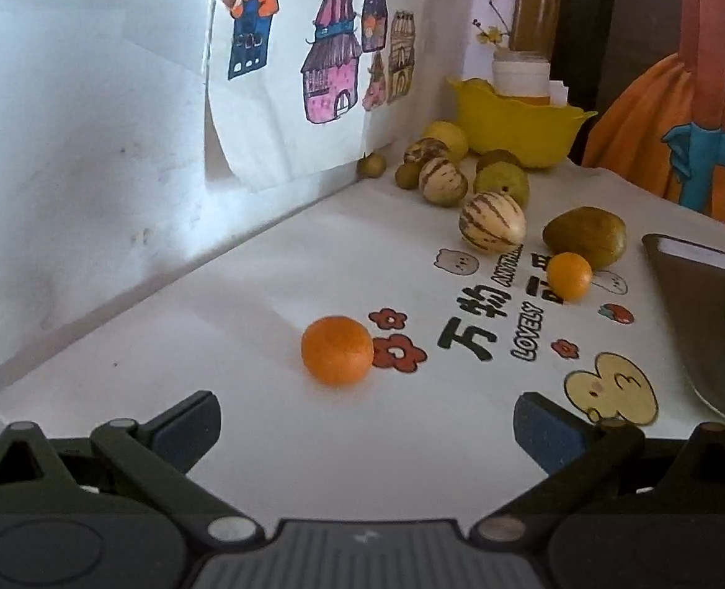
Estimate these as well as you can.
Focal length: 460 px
**Tell me if pixel <18, 24> is nearer to the camera than 7.4 centimetres. Answer yes or no.**
no

**At what distance from the camera does pixel <142, 210> appear? In centimetres, please. Leave out the unit.**
23.0

**For the log: distance between pixel <509, 169> and pixel <250, 279>? In centimetres, please. Leave out the unit.**
26.7

